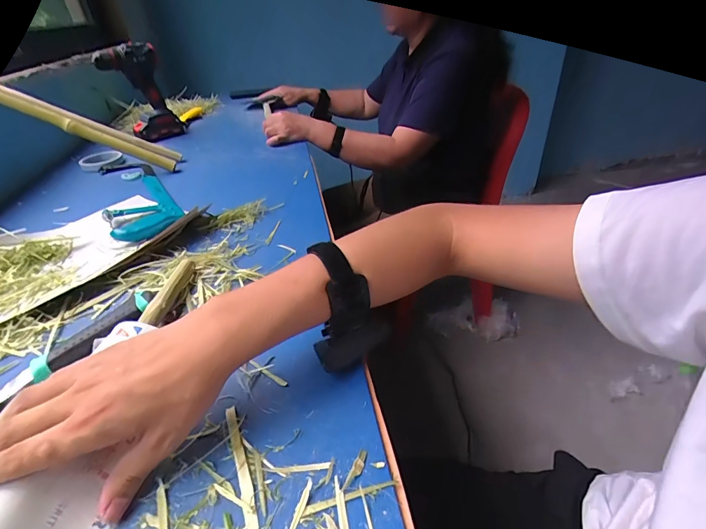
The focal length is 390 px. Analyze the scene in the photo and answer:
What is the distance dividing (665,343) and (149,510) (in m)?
0.374

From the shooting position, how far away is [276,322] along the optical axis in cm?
30.4

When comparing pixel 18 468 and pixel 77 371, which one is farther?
pixel 77 371

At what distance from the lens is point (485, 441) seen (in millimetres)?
1258

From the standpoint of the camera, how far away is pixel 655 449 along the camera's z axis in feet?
3.811

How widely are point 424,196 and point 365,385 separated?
3.360 ft

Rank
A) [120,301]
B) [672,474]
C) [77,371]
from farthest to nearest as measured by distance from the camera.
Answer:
[120,301], [77,371], [672,474]

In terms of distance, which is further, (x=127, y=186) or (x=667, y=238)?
(x=127, y=186)

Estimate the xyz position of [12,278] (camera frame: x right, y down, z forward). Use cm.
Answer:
(-43.7, 1.8, 49.9)

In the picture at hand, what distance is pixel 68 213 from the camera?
69.0cm

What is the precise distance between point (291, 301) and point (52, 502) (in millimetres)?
202

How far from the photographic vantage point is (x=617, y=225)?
0.874 feet

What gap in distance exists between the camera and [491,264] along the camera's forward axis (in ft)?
1.204

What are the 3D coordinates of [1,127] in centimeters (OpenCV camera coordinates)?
(-63.1, -24.7, 69.6)

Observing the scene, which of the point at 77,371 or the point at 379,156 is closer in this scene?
the point at 77,371

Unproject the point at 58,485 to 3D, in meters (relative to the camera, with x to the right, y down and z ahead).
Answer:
(-0.199, 0.150, 0.262)

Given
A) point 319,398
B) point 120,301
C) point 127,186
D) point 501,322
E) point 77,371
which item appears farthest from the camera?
point 501,322

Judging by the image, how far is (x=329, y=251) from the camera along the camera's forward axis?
0.342 m

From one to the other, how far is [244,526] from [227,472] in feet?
0.136

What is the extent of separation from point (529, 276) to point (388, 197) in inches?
33.66

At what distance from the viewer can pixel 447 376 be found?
4.485ft

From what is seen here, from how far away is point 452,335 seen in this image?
1453 millimetres

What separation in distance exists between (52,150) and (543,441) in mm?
1497
